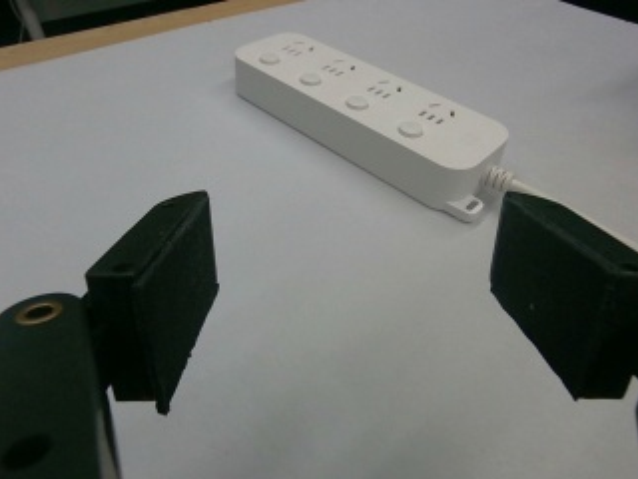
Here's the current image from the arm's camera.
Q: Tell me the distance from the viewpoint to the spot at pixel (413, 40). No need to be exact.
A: Approximately 43 centimetres.
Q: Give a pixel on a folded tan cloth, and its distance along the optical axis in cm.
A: I'd need a view that shows the folded tan cloth, and this one doesn't.
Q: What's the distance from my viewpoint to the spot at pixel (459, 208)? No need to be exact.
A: Roughly 24 centimetres from the viewpoint.
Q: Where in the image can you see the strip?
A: (371, 106)
